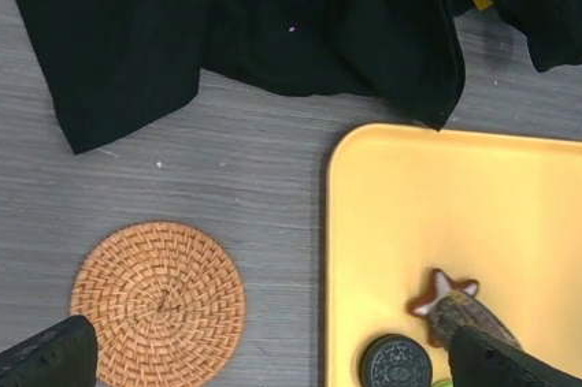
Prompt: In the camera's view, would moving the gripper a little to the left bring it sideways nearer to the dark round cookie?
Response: No.

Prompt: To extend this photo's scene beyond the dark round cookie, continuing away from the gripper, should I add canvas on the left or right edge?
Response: Right.

